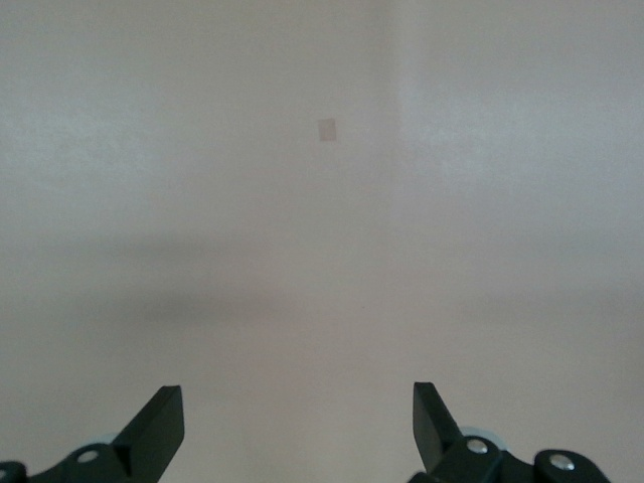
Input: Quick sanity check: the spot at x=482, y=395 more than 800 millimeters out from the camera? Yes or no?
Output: no
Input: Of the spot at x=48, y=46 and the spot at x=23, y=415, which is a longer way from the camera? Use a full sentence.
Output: Given the spot at x=48, y=46 and the spot at x=23, y=415, the farther one from the lens is the spot at x=23, y=415.
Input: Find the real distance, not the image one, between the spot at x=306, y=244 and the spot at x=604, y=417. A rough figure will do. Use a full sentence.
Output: The spot at x=306, y=244 and the spot at x=604, y=417 sit about 555 millimeters from each other.
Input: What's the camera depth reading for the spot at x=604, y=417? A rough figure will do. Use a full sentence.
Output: Seen from the camera, the spot at x=604, y=417 lies at a depth of 623 millimeters.
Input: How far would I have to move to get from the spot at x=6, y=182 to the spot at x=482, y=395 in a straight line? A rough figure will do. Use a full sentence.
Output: A straight line from the spot at x=6, y=182 to the spot at x=482, y=395 would be 776 millimeters long.
